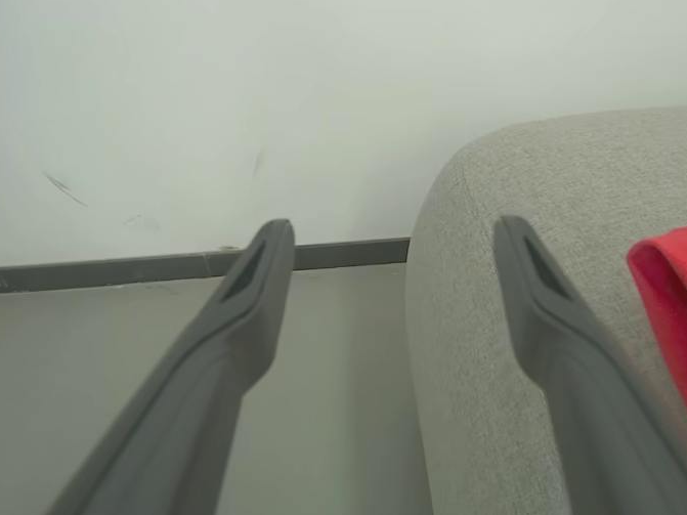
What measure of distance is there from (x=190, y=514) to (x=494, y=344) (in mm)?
244

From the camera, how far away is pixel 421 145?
715 millimetres

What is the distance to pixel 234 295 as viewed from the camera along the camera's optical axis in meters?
0.091

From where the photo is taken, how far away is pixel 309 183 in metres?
0.753

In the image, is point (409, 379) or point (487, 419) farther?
point (409, 379)

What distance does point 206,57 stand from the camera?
0.633m

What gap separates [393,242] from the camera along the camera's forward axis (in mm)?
827

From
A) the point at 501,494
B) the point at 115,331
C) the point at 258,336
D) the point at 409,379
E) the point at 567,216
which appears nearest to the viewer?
the point at 258,336

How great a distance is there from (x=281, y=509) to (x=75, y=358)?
1.265 ft

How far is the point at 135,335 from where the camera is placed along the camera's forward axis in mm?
768

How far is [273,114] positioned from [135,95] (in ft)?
0.577

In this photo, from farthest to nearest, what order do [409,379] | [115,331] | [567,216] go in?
[115,331] → [409,379] → [567,216]

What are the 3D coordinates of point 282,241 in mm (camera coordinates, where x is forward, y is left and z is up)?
(102, 12, 3)

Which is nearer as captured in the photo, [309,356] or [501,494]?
[501,494]

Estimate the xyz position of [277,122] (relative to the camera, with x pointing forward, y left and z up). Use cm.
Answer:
(68.9, 8.7, 18.3)

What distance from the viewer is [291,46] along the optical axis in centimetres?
62.5

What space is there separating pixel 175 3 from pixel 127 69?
0.107 m

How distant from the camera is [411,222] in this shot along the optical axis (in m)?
0.806

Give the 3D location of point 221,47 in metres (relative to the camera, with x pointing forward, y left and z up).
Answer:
(0.625, 0.148, 0.257)

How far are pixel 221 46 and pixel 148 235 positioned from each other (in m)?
0.328

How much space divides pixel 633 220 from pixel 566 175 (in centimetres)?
6.3

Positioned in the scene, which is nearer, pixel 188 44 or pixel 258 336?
pixel 258 336

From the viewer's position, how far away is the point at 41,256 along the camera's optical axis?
0.826 m
